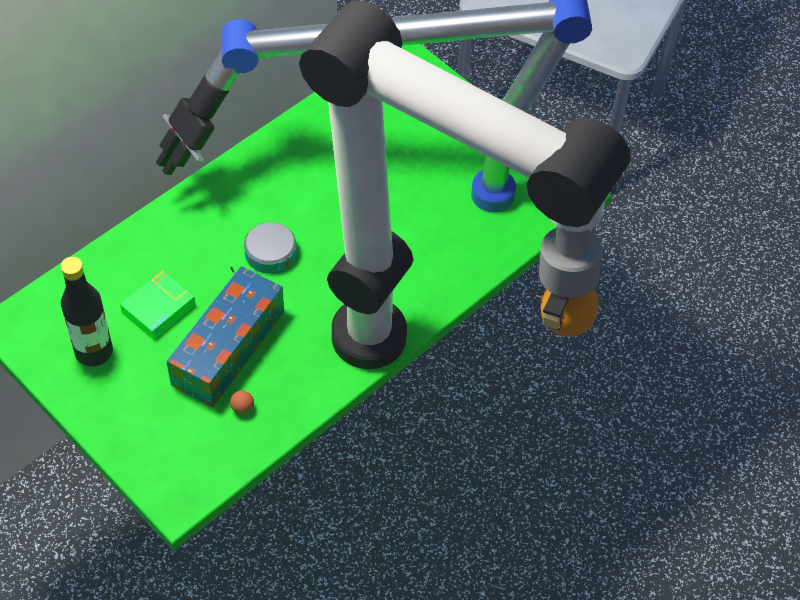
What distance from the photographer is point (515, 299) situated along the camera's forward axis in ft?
11.424

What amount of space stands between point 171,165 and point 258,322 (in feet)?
0.997

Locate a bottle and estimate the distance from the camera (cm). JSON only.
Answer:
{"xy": [84, 316], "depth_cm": 224.9}

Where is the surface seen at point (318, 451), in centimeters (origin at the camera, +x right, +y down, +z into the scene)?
(-17.4, 32.4, 324.8)

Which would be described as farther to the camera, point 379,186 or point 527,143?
point 379,186

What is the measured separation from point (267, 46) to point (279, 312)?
1.369 ft

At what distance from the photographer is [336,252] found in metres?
2.499

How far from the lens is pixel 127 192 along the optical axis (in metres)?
2.835

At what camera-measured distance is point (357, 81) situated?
1842mm

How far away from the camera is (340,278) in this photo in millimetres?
2214

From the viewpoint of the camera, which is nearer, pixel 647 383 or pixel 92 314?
pixel 92 314

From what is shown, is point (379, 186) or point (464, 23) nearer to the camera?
point (379, 186)

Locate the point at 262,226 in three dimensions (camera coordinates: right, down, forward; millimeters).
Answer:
(-225, -120, 2480)

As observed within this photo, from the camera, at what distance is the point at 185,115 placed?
2402mm

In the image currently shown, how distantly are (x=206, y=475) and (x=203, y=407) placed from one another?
117 millimetres

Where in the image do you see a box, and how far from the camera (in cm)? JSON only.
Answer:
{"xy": [158, 305], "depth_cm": 239.8}

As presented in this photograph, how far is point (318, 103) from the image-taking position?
8.785 feet

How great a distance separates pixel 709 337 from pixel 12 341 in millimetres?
1682

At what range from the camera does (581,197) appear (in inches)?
70.36
